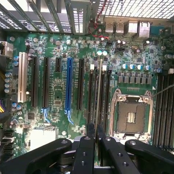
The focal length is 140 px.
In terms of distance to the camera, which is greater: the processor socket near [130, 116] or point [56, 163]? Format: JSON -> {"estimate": "processor socket near [130, 116]"}
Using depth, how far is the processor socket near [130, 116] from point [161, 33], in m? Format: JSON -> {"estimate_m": 0.157}
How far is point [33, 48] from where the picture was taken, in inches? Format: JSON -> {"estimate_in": 9.8}
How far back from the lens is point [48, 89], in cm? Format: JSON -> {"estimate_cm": 25.0}
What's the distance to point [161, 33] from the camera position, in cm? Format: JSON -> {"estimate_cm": 25.7}
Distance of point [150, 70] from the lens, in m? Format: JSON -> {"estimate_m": 0.260}
